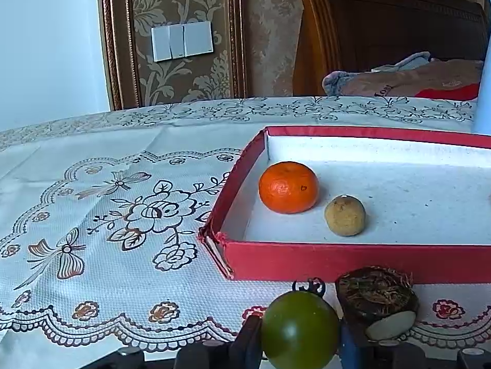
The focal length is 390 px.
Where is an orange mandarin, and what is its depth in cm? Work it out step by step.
Location: (288, 187)
Endpoints: (258, 187), (318, 187)
Size in the image = 318 − 258 = 60 px
Actual size ≈ 4.5 cm
Distance from the camera = focal length × actual size / size in the image = 390 × 4.5 / 60 = 29.2 cm
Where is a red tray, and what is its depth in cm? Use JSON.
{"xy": [434, 260], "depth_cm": 21.1}
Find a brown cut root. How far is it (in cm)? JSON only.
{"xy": [376, 296], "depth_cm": 18.6}
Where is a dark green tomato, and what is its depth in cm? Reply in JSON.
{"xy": [299, 334], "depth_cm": 13.6}
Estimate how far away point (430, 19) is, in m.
1.598
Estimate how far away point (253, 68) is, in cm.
114.4
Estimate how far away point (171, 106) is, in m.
0.610
